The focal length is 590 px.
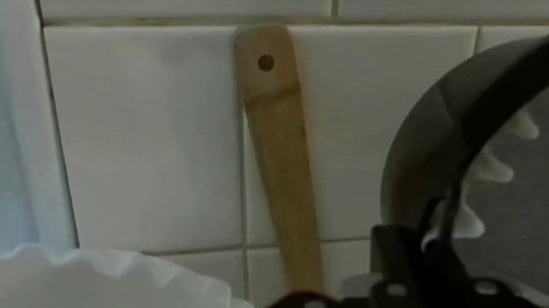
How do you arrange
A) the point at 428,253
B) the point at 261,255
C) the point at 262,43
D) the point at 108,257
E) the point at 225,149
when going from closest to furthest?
the point at 428,253
the point at 108,257
the point at 262,43
the point at 225,149
the point at 261,255

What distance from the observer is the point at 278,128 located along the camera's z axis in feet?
0.894

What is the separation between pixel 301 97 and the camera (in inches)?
10.89

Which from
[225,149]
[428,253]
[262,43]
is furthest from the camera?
[225,149]

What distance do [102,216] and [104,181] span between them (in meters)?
0.019

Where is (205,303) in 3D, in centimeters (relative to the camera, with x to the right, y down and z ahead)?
(-3.0, 6.7, 25.9)

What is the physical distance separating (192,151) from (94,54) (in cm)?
6.1

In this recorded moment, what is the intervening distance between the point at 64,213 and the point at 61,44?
8.1cm

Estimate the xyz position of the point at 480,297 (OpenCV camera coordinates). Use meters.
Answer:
(0.044, 0.030, 0.120)

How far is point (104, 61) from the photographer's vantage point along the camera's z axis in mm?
259

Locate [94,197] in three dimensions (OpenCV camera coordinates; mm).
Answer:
(-85, 21, 284)

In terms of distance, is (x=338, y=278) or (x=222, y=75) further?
(x=338, y=278)

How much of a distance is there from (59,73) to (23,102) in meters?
0.020

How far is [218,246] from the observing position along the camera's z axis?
0.304 meters

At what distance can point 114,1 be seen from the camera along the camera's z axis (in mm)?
250

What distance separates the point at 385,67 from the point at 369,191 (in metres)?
0.066

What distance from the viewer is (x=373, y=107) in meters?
0.285

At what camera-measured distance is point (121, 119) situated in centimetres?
27.0

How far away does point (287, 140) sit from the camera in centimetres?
27.6

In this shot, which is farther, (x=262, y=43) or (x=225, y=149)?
(x=225, y=149)

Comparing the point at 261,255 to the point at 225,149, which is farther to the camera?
the point at 261,255

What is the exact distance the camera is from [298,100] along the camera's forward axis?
0.270m

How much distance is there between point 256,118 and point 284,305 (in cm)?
15.9
